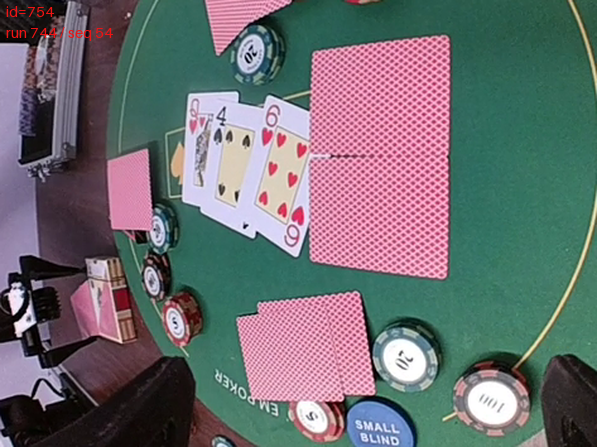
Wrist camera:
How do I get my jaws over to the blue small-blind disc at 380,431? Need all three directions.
1.0cm right, 15.3cm down, 7.8cm forward

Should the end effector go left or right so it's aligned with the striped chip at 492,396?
right

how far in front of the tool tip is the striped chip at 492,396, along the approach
6.0cm

